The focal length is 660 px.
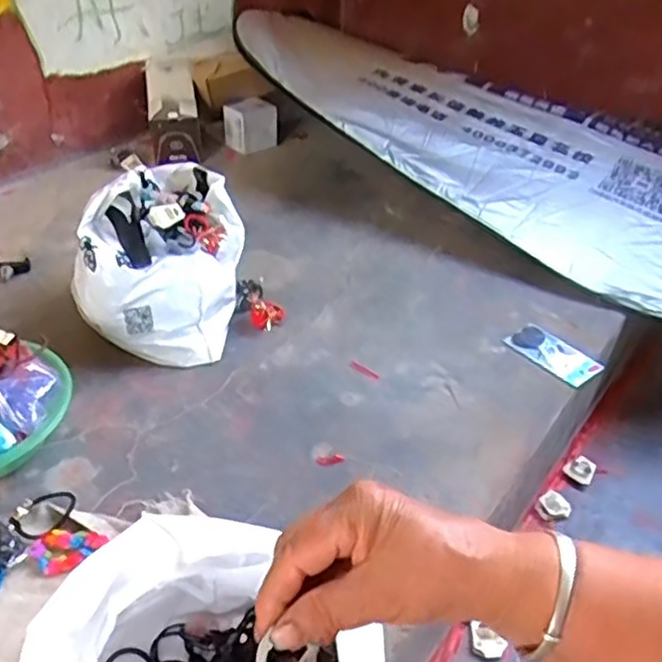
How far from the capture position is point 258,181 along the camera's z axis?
1642 mm

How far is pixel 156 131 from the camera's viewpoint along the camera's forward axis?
1.513 meters

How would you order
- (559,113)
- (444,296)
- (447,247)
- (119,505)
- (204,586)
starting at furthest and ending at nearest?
1. (559,113)
2. (447,247)
3. (444,296)
4. (119,505)
5. (204,586)

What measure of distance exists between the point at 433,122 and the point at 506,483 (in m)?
0.957

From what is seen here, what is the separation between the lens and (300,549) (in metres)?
0.306

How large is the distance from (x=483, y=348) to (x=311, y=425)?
32.0 centimetres

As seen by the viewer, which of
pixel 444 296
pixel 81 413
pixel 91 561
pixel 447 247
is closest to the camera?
pixel 91 561

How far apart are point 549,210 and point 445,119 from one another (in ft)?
1.329

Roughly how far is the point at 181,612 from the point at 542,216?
0.967 meters

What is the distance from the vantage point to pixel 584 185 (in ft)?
4.434

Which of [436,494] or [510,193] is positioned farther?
[510,193]

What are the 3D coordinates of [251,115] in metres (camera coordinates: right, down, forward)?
(-0.196, -0.533, 1.629)

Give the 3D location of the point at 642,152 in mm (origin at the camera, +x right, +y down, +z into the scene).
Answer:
(668, -382, 1410)

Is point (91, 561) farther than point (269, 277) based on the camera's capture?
No

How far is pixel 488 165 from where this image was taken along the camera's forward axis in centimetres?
138.6

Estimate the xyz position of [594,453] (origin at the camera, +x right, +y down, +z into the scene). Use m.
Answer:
(0.443, 0.206, 1.106)

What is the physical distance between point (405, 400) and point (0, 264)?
0.745 meters

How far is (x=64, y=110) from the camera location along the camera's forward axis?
150.4 cm

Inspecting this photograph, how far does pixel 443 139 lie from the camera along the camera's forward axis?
1.470 meters

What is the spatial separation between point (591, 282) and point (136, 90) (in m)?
1.178

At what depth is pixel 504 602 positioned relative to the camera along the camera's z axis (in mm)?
298

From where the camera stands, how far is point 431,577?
0.297 meters
